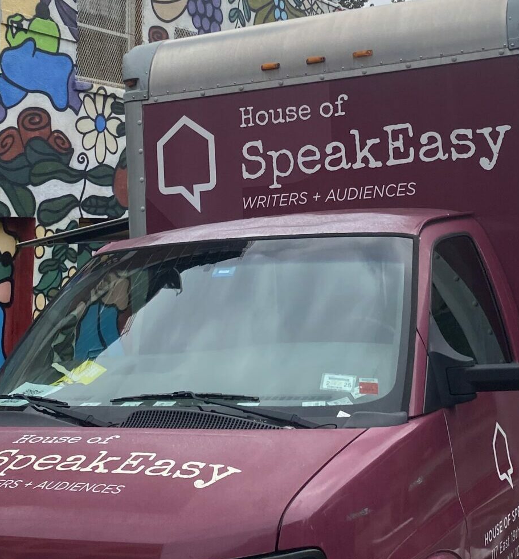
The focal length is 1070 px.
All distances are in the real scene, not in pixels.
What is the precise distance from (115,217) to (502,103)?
326 inches

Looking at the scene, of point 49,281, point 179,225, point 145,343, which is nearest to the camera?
point 145,343

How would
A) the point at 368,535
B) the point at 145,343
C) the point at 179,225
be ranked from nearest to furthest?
1. the point at 368,535
2. the point at 145,343
3. the point at 179,225

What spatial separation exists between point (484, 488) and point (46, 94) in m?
8.60

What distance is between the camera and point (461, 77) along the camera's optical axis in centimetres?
482

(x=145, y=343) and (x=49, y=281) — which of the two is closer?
(x=145, y=343)

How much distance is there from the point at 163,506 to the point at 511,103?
273cm

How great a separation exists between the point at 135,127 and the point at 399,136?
1.53 m

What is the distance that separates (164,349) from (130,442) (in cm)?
69

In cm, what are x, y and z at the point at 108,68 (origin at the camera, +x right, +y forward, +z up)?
(-175, 1251, 246)

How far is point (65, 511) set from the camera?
110 inches

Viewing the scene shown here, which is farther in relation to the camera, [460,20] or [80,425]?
[460,20]

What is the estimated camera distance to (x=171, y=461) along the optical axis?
2966 mm

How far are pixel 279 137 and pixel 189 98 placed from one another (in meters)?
0.59

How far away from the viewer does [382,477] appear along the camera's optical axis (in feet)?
9.86

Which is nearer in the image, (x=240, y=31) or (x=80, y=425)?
(x=80, y=425)

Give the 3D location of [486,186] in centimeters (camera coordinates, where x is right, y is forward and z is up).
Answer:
(101, 475, 42)

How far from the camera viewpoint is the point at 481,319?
4.24 m

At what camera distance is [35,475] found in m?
2.99

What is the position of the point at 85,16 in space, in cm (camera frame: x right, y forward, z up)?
(-195, 1207, 295)

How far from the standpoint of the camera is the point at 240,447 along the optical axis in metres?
3.03

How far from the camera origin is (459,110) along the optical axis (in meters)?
4.82

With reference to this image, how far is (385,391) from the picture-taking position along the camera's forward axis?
3388 mm
